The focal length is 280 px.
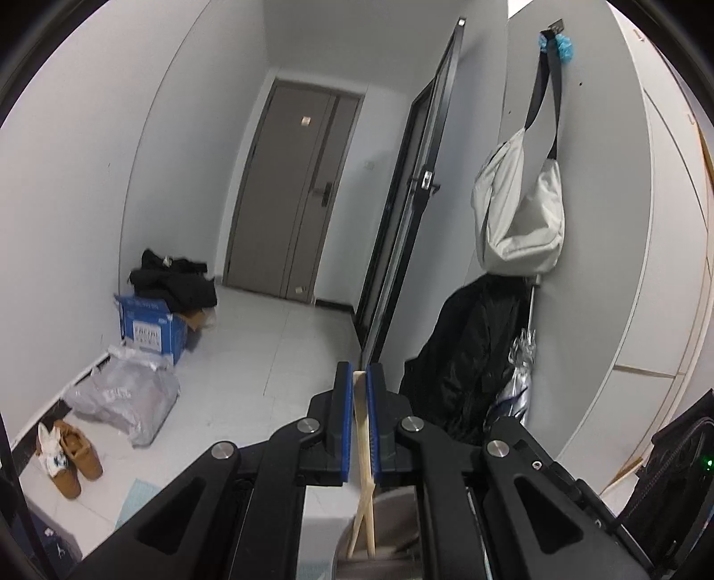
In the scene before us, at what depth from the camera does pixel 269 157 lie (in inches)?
80.16

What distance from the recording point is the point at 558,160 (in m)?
0.39

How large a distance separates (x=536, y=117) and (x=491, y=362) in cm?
53.3

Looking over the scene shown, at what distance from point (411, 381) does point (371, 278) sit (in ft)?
5.22

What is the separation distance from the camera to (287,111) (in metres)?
1.91

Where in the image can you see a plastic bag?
(125,397)

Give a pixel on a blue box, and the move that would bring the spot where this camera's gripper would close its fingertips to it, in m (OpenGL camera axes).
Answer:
(152, 327), offset (-0.862, -0.063, -0.804)

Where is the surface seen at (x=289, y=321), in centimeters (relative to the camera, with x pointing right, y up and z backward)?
(-48.0, -12.4, -195.8)

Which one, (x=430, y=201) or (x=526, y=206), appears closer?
(x=526, y=206)

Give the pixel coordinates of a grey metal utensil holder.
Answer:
[393, 526]

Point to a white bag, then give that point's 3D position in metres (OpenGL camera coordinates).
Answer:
(518, 214), at (0.321, 0.177, -0.454)

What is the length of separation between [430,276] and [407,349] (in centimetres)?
29.1

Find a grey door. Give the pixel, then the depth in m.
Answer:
(289, 192), 2.153 m

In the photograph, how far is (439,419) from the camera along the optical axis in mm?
462

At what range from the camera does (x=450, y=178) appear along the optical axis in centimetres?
90.1

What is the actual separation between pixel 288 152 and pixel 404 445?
2449 mm

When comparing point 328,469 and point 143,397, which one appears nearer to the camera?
point 328,469

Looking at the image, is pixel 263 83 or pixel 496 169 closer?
pixel 496 169

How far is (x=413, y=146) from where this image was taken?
175.9cm

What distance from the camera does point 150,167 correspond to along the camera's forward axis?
33.46 inches

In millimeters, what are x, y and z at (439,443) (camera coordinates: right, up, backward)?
(25, -42, -72)

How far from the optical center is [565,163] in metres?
0.38
